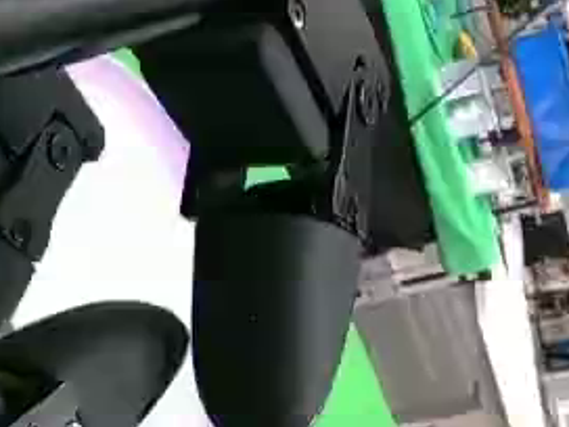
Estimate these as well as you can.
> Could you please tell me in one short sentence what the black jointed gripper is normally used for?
It is normally used for grasping and holding objects.
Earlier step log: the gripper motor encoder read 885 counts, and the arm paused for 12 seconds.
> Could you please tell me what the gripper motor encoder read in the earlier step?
The gripper motor encoder read 885 counts.
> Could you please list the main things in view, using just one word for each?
Gripper, table, cloth, shelves
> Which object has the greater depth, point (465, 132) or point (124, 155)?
point (465, 132)
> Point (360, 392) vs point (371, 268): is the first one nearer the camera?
yes
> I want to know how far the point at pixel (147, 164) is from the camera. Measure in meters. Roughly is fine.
roughly 0.41 m
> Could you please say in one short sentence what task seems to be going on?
A black robot gripper is positioned over a white and green surface, but the exact task isn't clear.
